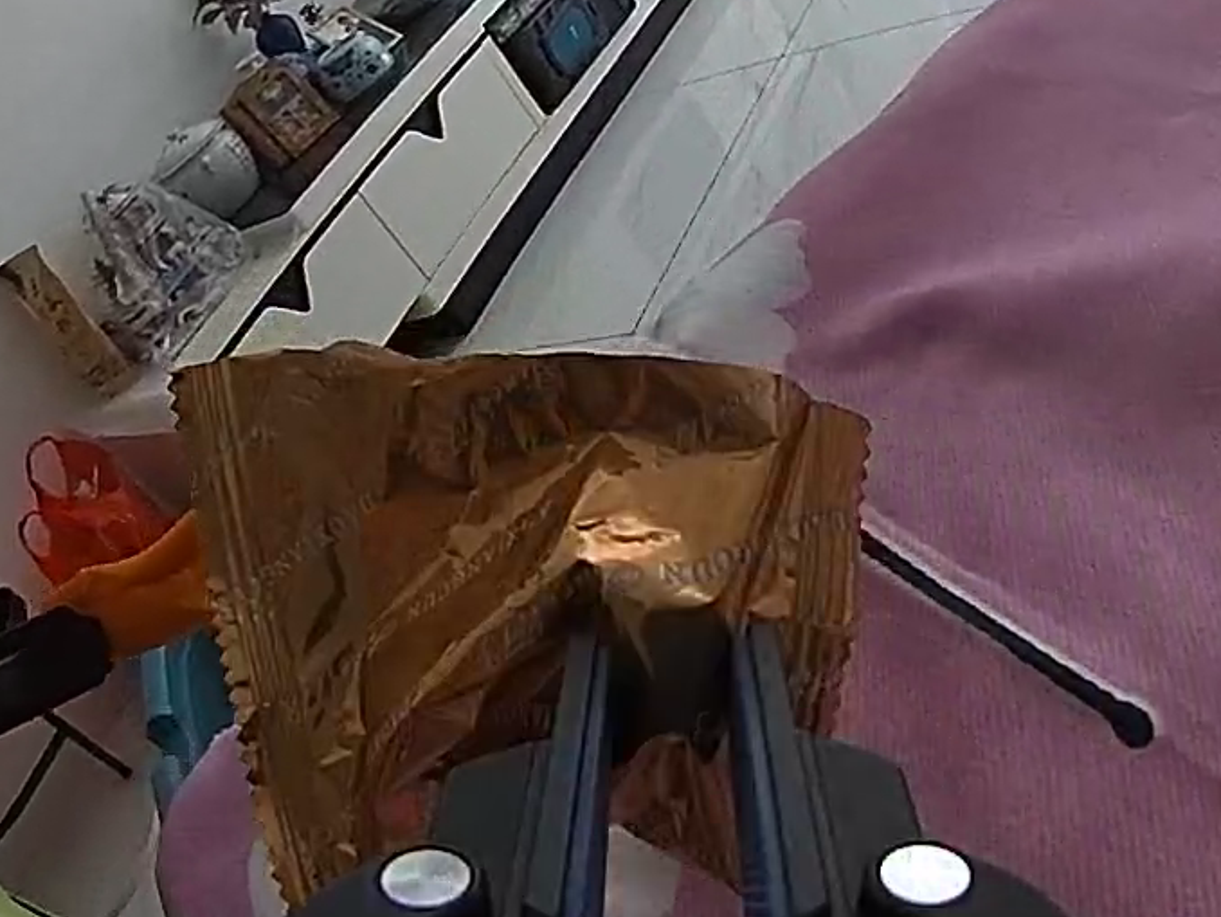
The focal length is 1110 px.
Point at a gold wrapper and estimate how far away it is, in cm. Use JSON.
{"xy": [406, 530], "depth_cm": 13.2}
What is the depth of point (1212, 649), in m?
0.153
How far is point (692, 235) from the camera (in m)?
1.787
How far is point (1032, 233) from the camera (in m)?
0.238
